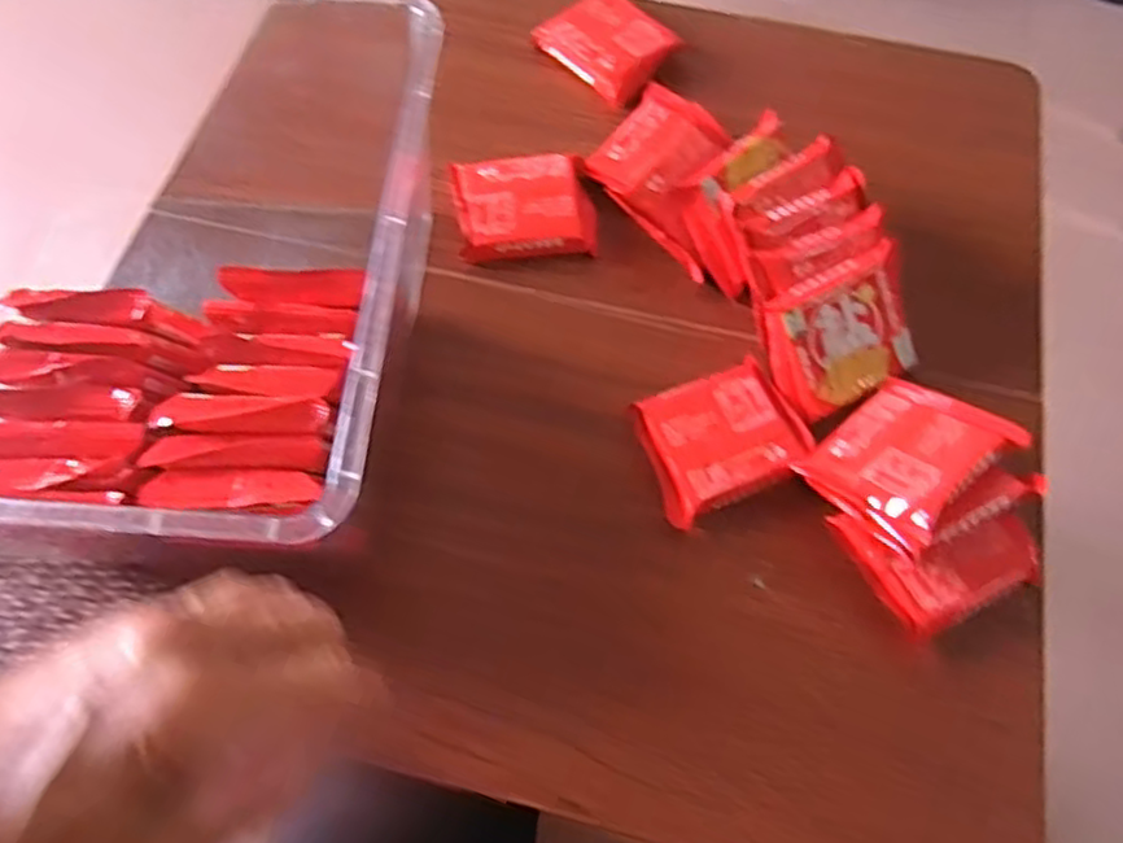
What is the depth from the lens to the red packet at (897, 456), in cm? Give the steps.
Edges: (792, 469), (1030, 436)
Real size across the view ≈ 12.7 cm
Apparent size = sqrt((1030 - 792)^2 + (469 - 436)^2) = 240 px
Focal length ≈ 830 px
Distance from the camera = focal length * real size / apparent size = 830 * 12.7 / 240 = 43.9 cm
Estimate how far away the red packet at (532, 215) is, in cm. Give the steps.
Edges: (455, 211), (596, 212)
Real size across the view ≈ 9.1 cm
Apparent size = sqrt((596 - 455)^2 + (212 - 211)^2) = 141 px
Distance from the camera = focal length * real size / apparent size = 830 * 9.1 / 141 = 53.6 cm
